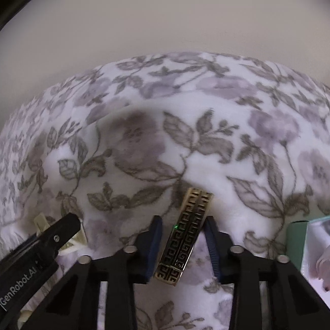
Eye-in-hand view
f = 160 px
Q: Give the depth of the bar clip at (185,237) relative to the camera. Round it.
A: 11 cm
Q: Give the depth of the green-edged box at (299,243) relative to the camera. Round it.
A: 7 cm
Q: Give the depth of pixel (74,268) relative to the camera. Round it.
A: 6 cm
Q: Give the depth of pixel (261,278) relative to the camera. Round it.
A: 5 cm
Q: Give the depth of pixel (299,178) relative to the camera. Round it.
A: 11 cm
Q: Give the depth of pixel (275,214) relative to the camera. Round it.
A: 11 cm
